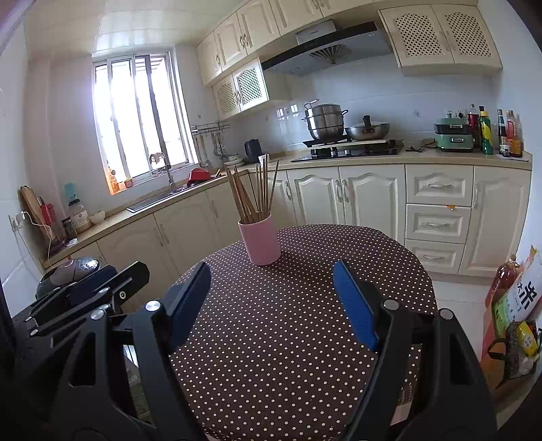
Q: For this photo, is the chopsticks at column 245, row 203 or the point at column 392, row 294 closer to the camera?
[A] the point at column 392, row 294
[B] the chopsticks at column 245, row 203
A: A
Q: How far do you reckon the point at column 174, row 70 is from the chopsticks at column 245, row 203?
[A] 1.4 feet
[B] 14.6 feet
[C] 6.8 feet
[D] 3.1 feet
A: C
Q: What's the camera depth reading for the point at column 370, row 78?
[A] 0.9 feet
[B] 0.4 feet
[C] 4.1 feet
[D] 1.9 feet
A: C
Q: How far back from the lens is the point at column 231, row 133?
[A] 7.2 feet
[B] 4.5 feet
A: A
